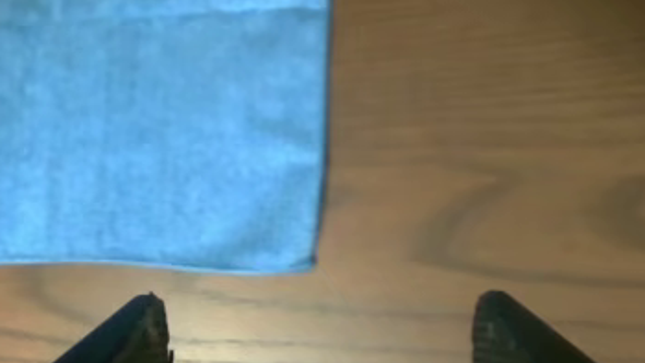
Question: How far are the gripper fingertips from the blue cloth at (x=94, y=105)? Round it. Don't use digits.
Answer: thirty centimetres

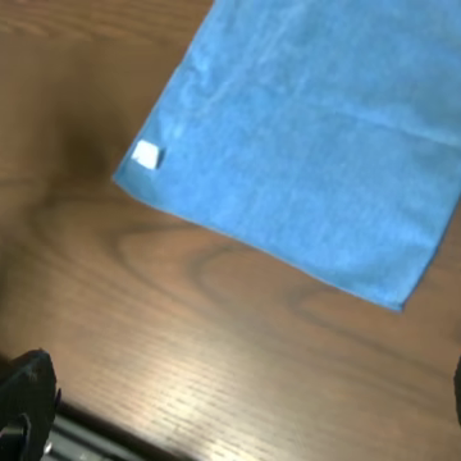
Question: How far are the gripper fingertips from the blue cloth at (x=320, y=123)? Round it. Don't use digits.
Answer: thirty-two centimetres

